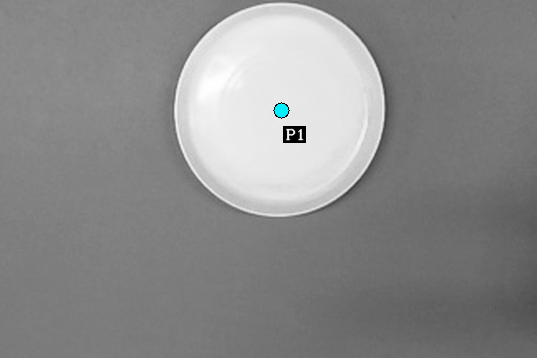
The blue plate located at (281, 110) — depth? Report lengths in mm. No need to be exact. 572
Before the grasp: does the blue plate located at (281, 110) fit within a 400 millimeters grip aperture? yes
